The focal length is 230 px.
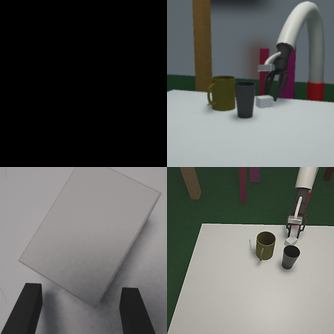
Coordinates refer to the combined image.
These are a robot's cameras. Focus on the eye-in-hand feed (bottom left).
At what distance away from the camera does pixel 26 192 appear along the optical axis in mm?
138

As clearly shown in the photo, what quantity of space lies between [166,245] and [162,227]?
0.010 meters

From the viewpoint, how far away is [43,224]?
9.5cm

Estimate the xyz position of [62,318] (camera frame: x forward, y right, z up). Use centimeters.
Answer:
(12.4, -1.1, -3.7)

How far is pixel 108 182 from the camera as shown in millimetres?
94

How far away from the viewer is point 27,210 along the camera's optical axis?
13.6cm

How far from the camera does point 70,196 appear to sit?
0.095 metres

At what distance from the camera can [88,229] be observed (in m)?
0.092

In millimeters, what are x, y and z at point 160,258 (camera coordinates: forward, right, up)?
(122, 41, -4)

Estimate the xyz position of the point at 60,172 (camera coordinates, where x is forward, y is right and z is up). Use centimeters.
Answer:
(13.7, -1.4, 4.7)

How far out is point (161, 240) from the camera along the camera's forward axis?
0.405 feet

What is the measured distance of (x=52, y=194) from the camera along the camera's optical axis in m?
0.136

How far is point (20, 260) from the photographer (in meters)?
0.093
